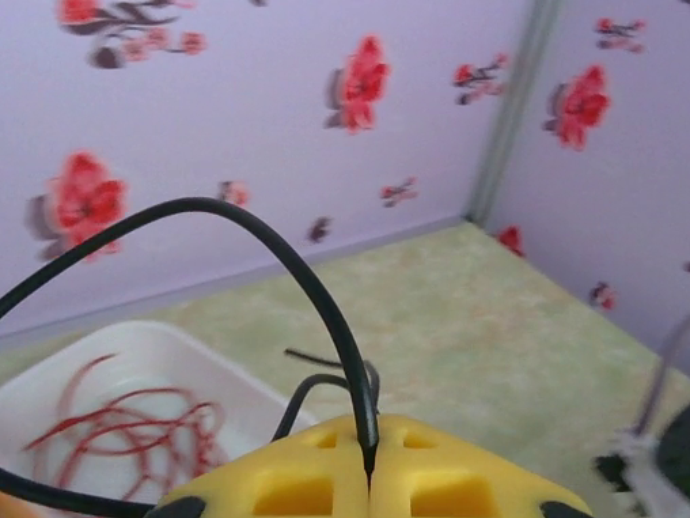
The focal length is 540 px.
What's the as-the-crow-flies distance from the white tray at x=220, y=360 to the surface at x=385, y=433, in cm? approx. 39.1 cm
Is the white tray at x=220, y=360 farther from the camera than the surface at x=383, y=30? no
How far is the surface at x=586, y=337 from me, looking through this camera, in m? approx. 0.657 m
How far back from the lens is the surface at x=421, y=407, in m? approx. 0.528 m
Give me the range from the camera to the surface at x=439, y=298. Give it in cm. approx. 67.7 cm
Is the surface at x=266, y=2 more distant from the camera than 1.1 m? no
